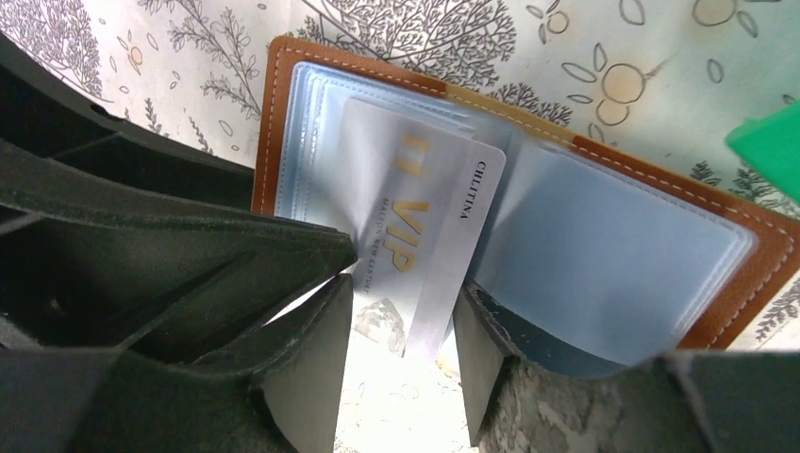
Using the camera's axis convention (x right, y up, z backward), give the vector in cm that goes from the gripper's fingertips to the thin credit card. (0.5, 3.5, 2.6)
